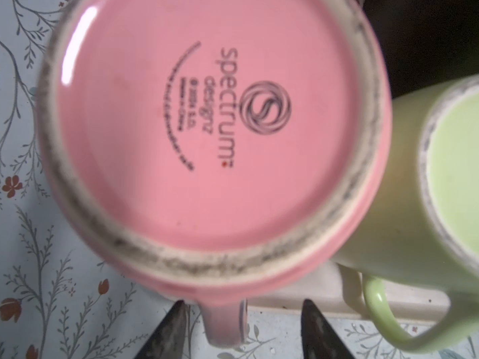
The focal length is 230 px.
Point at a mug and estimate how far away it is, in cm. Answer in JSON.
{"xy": [460, 228], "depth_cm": 6.2}
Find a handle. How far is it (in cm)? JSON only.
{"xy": [475, 310], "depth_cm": 7.3}
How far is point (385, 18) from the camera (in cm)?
10.7
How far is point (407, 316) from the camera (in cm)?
15.7
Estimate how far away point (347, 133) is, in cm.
5.0
